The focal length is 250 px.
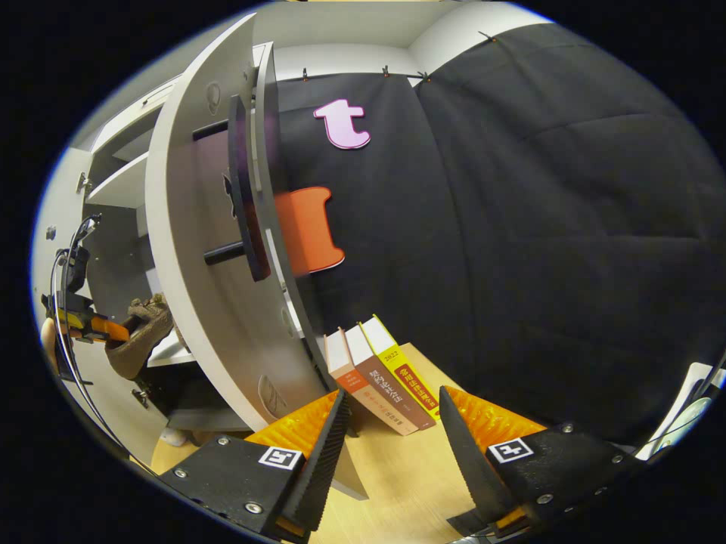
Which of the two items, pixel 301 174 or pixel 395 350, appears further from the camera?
pixel 301 174

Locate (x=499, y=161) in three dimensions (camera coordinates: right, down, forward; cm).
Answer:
(45.8, -44.1, 65.4)

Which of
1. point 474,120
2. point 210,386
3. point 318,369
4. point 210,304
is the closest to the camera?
point 210,304

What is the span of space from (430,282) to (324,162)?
0.652 metres

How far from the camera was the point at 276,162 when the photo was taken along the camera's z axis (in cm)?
42.8

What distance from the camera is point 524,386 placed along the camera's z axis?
0.751 m

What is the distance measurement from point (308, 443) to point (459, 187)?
996 mm

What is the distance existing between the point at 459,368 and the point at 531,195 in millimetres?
890

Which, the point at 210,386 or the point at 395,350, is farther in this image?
the point at 210,386

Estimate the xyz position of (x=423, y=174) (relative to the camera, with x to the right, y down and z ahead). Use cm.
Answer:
(23.0, -43.5, 85.7)

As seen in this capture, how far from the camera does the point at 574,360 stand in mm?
531

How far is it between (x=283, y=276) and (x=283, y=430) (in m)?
0.282

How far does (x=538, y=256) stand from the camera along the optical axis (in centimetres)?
62.0

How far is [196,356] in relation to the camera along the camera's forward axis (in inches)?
3.84

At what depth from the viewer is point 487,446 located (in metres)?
0.063

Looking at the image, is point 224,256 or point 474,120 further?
point 474,120

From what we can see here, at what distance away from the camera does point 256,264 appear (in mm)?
118

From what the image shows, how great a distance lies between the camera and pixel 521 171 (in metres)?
0.586

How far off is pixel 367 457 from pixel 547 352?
2.406 ft

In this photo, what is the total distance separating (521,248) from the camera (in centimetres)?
68.0

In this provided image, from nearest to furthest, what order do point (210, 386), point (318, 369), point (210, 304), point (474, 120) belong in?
point (210, 304) < point (318, 369) < point (210, 386) < point (474, 120)

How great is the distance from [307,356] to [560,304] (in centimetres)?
74.9

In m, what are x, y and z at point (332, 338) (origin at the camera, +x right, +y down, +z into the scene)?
(-0.067, 0.158, 0.491)
